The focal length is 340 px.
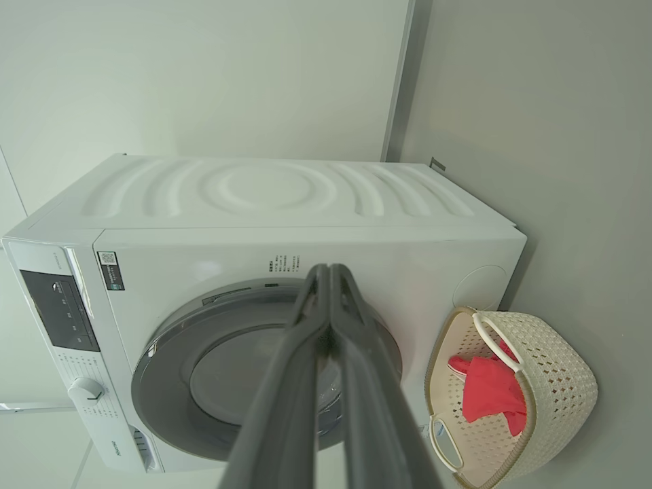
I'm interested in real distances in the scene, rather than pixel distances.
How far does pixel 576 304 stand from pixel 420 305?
22.4 cm

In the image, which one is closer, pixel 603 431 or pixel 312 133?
pixel 603 431

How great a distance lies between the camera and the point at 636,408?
39.5cm

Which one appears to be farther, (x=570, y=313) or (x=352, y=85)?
(x=352, y=85)

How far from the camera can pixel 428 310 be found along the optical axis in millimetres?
556

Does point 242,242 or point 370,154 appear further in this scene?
point 370,154

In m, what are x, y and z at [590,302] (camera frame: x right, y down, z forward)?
(0.375, 0.082, 0.467)

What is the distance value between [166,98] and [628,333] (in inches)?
42.07

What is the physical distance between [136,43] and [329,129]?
54.0 cm

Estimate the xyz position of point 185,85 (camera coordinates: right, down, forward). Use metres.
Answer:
(-0.375, -0.419, 0.901)

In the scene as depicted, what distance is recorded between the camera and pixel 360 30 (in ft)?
3.115

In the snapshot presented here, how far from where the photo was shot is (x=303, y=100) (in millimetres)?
1000

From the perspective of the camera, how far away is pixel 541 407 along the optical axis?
0.373 m

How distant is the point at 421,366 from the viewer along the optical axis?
61.1 centimetres

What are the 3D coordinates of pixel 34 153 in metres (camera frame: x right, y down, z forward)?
(-0.795, -0.248, 0.884)

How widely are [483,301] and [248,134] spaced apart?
788mm

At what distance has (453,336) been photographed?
1.852 ft

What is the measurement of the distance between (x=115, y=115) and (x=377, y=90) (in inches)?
28.75

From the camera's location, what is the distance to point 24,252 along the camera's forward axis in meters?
0.397

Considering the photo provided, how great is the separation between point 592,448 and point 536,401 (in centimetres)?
18.4

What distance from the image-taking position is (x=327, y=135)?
3.446 ft
